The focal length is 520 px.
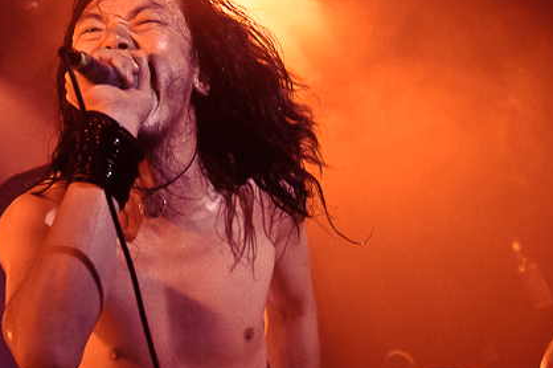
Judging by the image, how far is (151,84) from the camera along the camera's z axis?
1562 mm

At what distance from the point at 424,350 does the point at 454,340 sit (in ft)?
0.93

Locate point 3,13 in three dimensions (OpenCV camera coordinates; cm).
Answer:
(-204, -127, 403)

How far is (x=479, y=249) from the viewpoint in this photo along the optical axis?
426 cm

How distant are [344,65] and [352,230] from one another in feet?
4.92

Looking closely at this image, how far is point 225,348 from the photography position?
1610 millimetres

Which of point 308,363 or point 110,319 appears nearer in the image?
point 110,319

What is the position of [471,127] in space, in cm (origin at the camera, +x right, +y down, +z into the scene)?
(165, -47, 429)

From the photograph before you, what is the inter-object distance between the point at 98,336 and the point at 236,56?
1.25 meters

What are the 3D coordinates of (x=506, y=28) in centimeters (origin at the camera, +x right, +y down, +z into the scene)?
(183, -124, 404)

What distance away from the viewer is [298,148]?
2224 millimetres

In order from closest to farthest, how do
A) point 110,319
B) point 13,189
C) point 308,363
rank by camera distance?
point 110,319
point 308,363
point 13,189

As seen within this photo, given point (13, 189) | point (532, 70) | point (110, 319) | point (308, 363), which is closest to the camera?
point (110, 319)

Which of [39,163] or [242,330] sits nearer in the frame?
[242,330]

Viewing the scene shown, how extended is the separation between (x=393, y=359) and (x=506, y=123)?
2254mm

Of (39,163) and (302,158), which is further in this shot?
(39,163)

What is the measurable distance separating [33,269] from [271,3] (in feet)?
12.3

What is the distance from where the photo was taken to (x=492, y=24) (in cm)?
409

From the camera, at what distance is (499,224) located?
13.8 ft

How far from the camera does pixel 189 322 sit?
5.15 ft

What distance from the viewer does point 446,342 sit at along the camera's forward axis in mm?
4357

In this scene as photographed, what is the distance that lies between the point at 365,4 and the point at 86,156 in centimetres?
368

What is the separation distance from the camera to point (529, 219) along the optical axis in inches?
161
